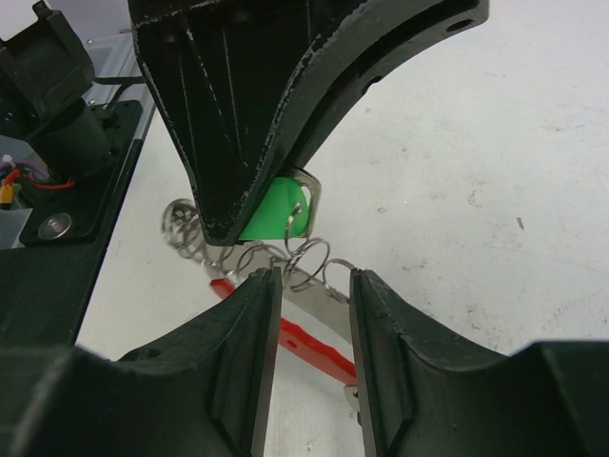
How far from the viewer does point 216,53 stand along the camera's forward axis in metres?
0.128

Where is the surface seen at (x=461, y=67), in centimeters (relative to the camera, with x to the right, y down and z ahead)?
(17.7, -18.2, 45.5)

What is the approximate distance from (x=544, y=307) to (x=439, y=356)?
250mm

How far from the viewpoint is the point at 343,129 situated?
417 mm

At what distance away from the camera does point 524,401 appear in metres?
0.034

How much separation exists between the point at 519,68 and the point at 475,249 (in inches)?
10.03

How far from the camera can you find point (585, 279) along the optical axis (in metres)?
0.281

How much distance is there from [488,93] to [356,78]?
353mm

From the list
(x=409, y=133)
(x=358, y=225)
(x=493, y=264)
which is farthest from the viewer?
(x=409, y=133)

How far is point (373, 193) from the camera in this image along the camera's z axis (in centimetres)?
35.9

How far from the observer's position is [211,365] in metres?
0.065

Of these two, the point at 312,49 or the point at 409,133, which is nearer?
the point at 312,49

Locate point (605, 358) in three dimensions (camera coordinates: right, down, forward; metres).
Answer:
(0.025, 0.011, 0.032)

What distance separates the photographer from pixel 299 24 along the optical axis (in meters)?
0.113

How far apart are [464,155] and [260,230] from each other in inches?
11.12

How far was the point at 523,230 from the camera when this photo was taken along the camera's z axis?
31.3cm

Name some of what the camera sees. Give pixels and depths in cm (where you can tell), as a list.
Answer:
- red band [314, 346]
- rings [307, 258]
- dark mounting plate [9, 287]: 35.0 cm

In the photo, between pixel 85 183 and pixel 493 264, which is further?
pixel 85 183
